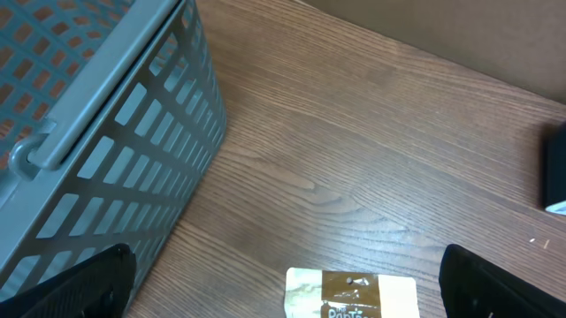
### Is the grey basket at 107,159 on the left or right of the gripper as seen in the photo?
Easy: left.

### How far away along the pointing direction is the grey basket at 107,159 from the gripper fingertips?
7.4 centimetres ahead.

